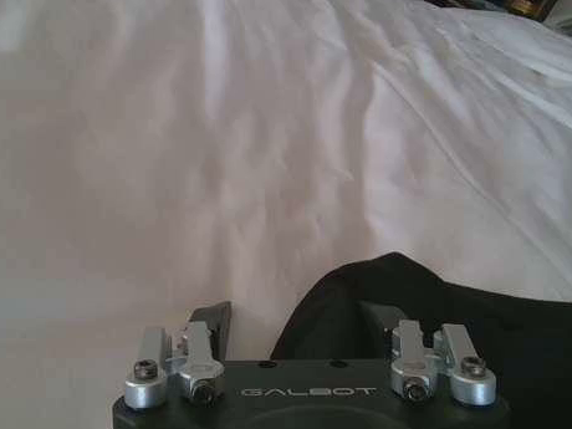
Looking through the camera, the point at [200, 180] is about 29.3cm away.
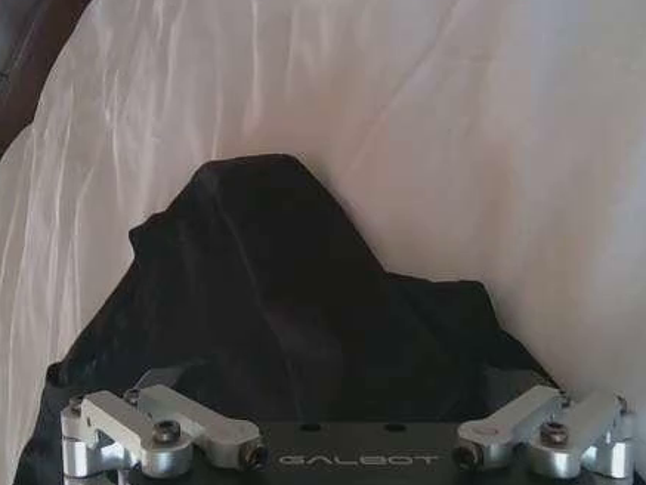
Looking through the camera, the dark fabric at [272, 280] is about 28.9cm away.
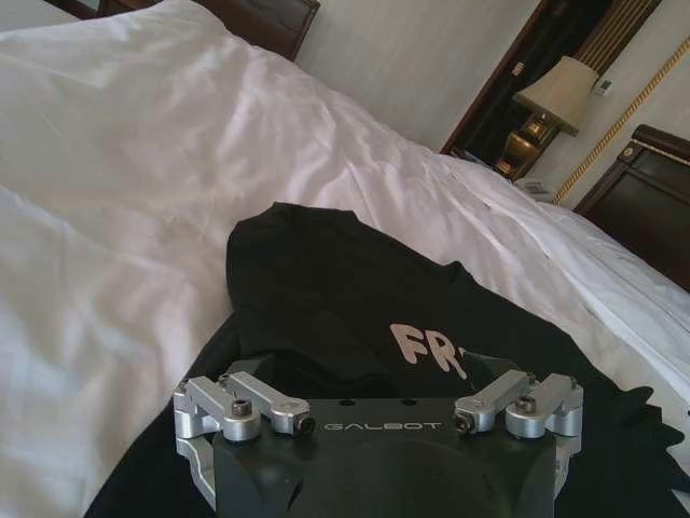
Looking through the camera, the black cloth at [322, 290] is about 35.9cm away.
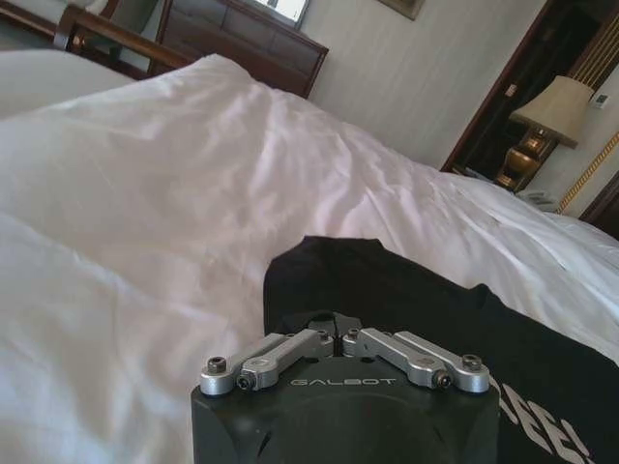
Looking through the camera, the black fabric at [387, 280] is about 41.9cm away.
